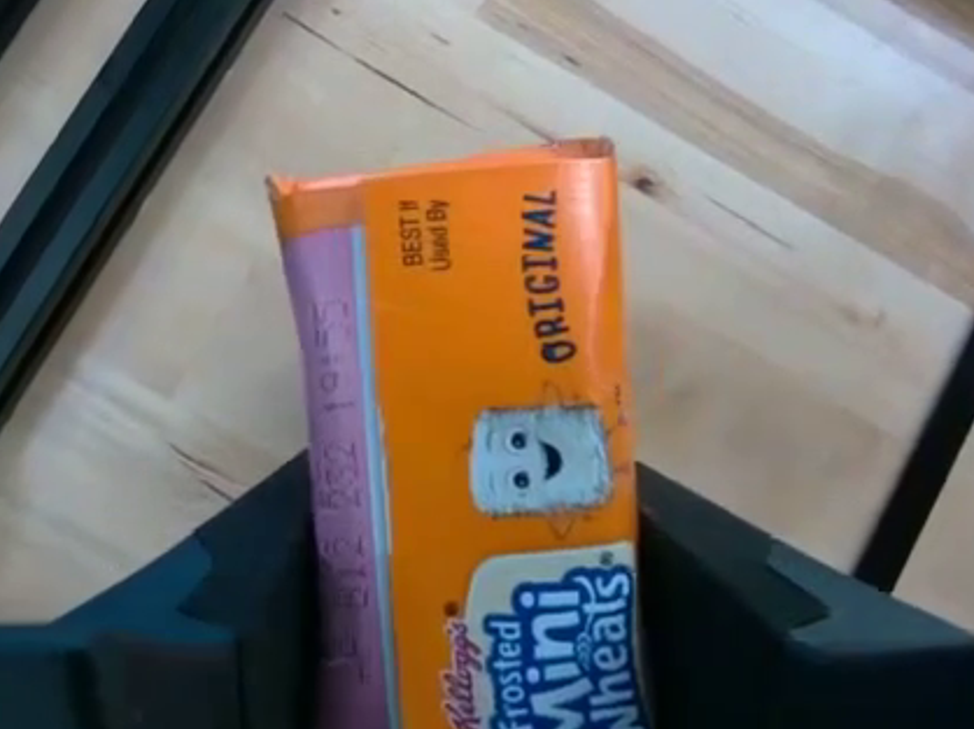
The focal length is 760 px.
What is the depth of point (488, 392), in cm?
7.3
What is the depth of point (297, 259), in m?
0.078
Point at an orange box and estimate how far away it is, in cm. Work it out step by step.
Location: (453, 257)
Opposite edges: (312, 472), (632, 447)
Size in the image = √((632 − 312)² + (472 − 447)²) = 321 px
Real size ≈ 3.2 cm
Depth = focal length × real size ÷ size in the image = 760 × 3.2 ÷ 321 = 7.6 cm
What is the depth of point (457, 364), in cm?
7.4
